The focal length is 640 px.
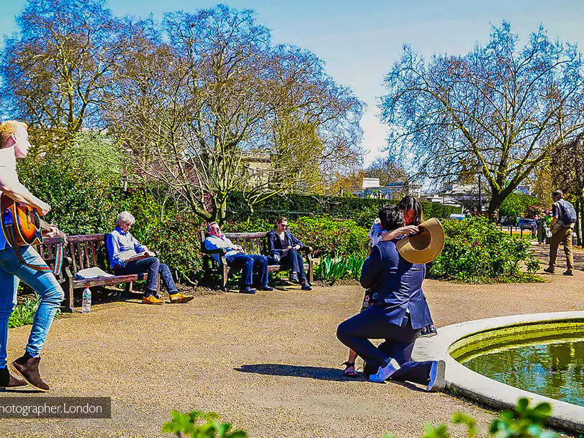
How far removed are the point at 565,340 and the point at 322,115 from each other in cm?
1564

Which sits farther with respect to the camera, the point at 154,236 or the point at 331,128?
the point at 331,128

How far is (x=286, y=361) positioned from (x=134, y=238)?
14.1ft

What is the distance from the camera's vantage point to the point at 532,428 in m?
1.67

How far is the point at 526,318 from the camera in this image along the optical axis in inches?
290

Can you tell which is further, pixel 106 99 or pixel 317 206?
pixel 317 206

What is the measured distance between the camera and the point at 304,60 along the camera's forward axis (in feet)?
67.9

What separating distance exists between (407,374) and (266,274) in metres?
5.45

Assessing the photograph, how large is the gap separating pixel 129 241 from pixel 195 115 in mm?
7296

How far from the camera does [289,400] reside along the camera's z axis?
4290 millimetres

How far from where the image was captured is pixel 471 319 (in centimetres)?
782

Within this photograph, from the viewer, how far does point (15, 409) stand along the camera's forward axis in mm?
3833

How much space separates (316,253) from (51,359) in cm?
750

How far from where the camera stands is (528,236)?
13220 mm

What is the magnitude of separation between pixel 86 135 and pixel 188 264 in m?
13.0

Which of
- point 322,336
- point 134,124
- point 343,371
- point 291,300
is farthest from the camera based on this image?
point 134,124

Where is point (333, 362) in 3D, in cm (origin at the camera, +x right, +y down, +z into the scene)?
(36, 123, 549)

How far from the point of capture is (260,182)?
18.2 metres

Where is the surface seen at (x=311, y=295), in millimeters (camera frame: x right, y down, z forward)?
(295, 1155, 9712)

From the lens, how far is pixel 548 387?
522cm

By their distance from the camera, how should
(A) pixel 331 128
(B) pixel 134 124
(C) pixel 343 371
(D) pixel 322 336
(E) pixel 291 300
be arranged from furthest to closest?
1. (A) pixel 331 128
2. (B) pixel 134 124
3. (E) pixel 291 300
4. (D) pixel 322 336
5. (C) pixel 343 371

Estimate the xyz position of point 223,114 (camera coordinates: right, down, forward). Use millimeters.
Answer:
(-1687, -2582, 15693)
